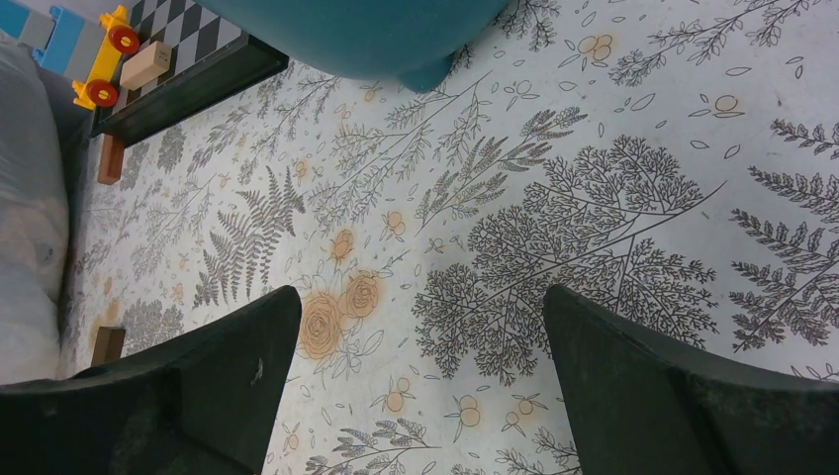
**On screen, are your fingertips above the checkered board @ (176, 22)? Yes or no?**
No

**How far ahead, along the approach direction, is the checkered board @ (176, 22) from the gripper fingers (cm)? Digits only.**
36.0

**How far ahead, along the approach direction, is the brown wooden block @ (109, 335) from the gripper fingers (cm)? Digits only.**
12.3

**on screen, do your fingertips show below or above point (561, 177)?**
Below

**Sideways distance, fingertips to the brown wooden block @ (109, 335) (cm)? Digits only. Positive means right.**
-32.2

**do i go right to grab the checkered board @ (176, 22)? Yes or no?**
No

